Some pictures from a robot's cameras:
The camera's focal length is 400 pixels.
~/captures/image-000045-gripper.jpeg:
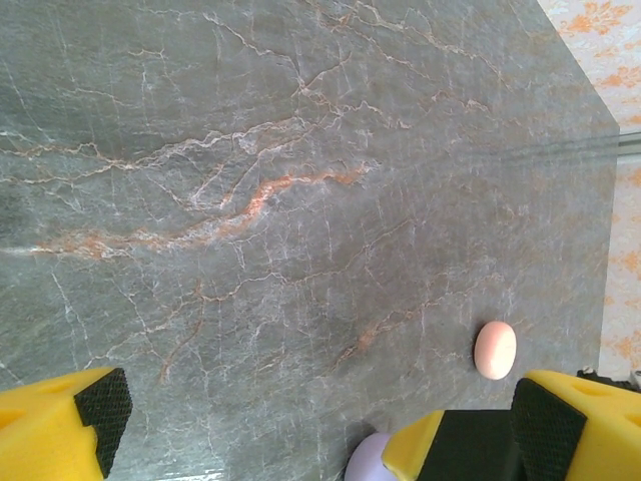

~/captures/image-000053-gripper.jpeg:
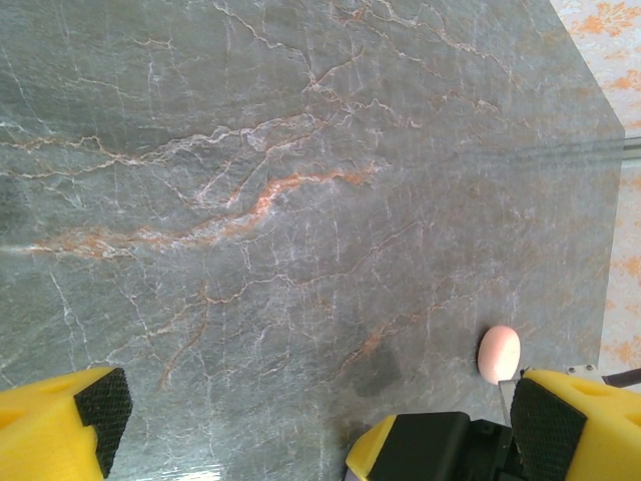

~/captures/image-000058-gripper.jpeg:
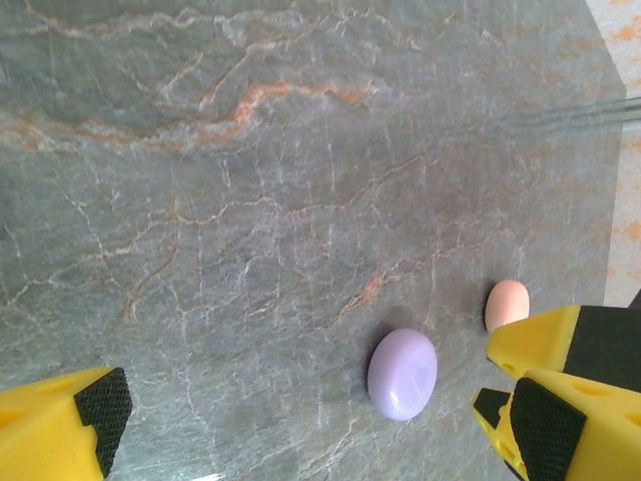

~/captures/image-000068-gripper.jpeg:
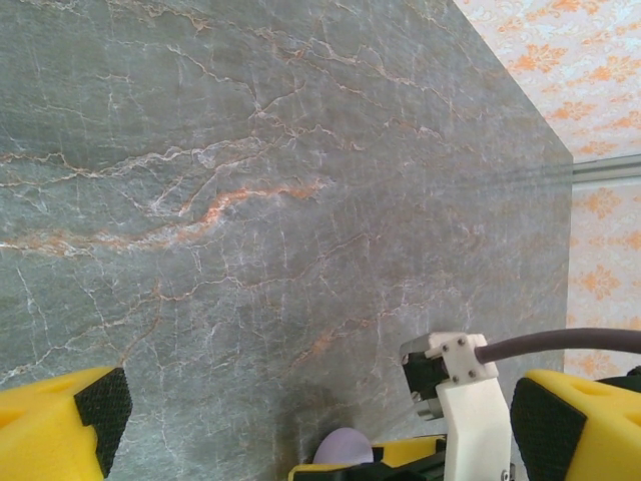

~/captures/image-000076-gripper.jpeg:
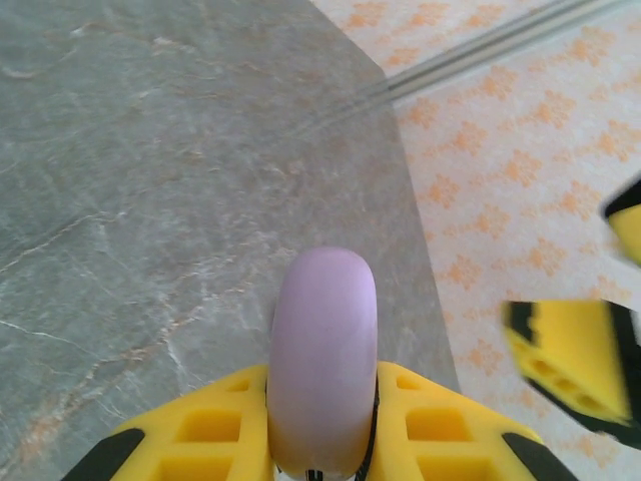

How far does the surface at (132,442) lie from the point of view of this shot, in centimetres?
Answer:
6.1 cm from the camera.
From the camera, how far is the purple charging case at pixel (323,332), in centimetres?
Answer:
Approximately 6.7 cm.
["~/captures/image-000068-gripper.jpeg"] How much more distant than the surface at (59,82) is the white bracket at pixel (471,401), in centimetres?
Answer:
That's about 2.7 cm.
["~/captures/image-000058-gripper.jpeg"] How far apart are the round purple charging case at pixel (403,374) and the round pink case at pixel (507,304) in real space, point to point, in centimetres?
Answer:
My estimate is 13.9 cm.
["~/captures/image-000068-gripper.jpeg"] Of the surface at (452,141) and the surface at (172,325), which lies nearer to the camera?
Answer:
I'd say the surface at (172,325).
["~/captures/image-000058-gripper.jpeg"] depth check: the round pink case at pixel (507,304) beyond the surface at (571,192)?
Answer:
Nope
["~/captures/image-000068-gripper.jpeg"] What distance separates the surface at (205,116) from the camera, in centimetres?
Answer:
That's 20.6 cm.
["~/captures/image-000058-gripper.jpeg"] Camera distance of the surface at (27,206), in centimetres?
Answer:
Looks like 10.9 cm.
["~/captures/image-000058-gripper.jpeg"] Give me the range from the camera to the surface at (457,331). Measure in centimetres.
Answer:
It's 28.2 cm away.
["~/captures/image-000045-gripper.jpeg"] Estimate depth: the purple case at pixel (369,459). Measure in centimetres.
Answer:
Close to 22.7 cm.
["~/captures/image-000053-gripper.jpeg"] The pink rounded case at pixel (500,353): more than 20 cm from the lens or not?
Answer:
Yep
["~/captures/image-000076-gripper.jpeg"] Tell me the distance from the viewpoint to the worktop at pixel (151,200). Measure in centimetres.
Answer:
Looks like 20.3 cm.
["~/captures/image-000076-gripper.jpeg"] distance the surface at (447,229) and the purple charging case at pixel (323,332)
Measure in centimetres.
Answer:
Roughly 64.1 cm in a straight line.
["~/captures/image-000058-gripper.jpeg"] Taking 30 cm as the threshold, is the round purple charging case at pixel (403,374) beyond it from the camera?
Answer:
Nope
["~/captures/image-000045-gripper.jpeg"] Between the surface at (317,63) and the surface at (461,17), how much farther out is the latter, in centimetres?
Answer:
It's 9.3 cm deeper.
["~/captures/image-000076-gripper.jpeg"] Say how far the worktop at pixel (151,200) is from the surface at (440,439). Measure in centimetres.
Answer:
Approximately 18.0 cm.
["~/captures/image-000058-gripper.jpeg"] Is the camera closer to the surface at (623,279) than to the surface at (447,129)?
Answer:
Nope
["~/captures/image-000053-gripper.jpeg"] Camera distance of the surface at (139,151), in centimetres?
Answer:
I'd say 14.5 cm.
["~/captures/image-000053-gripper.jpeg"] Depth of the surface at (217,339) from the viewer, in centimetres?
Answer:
About 17.1 cm from the camera.
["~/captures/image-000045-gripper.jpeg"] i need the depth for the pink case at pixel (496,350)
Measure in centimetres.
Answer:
It's roughly 32.5 cm from the lens.
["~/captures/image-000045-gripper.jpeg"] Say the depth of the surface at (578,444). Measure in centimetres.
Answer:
Close to 7.2 cm.
